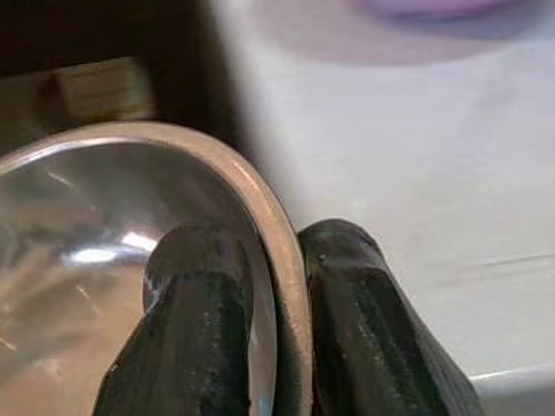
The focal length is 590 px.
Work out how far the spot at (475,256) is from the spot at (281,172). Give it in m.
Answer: 0.068 m or so.
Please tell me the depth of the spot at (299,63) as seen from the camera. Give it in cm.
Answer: Estimated at 25.9 cm.
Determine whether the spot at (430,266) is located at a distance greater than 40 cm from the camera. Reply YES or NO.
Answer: NO
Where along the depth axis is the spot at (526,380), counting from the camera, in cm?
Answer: 13.0 cm, roughly.
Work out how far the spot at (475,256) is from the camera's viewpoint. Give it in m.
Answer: 0.160 m.
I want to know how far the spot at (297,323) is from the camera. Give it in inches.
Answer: 3.2 in or so.
